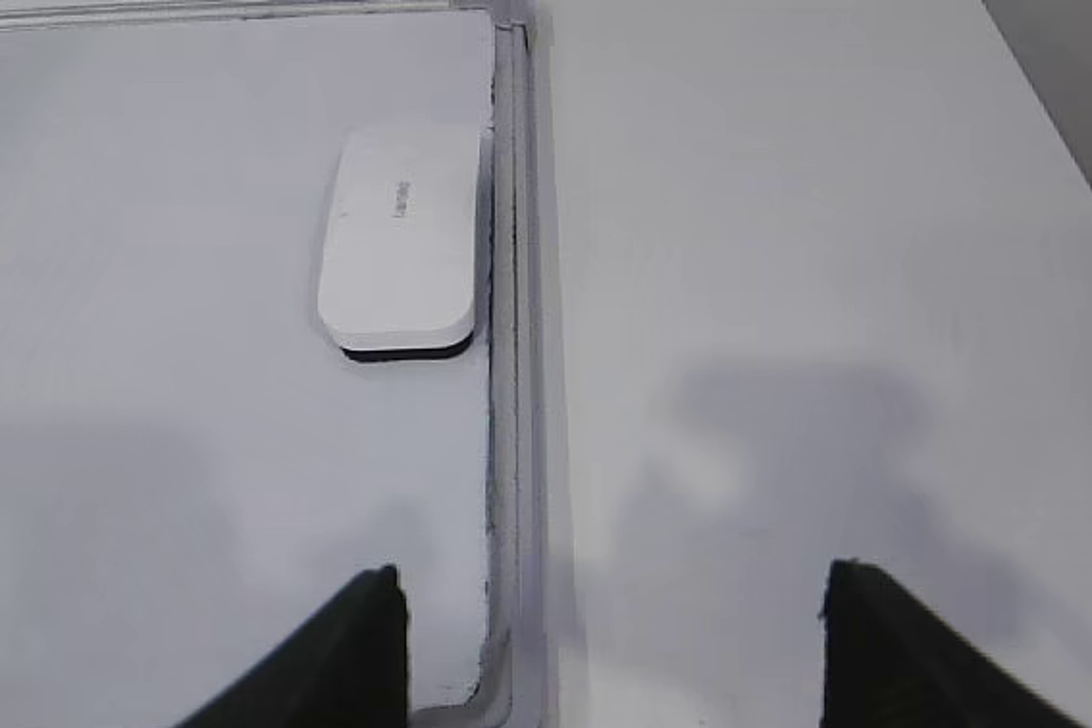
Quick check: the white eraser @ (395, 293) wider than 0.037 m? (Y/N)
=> Y.
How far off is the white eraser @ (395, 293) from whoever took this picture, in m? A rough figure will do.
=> 0.37 m.
